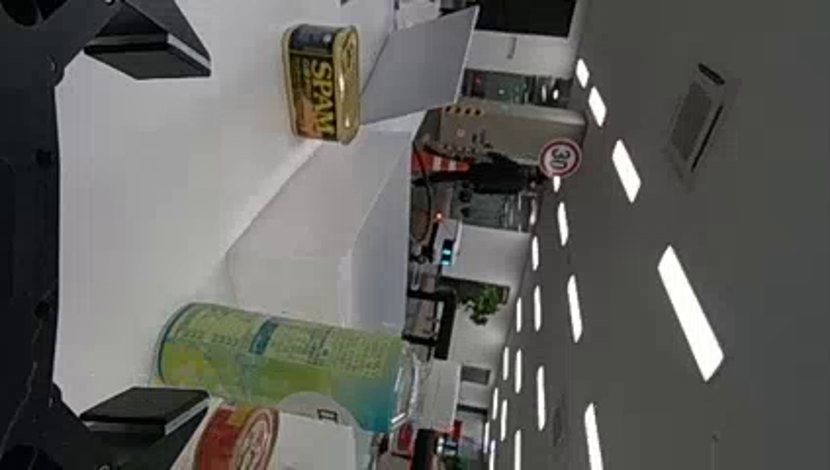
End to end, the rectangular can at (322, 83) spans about 3.7 in.
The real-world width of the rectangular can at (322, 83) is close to 2.6 in.
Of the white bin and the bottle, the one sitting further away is the white bin.
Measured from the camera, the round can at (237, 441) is 12.2 in away.
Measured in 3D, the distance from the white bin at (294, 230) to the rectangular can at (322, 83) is 5.0 in.
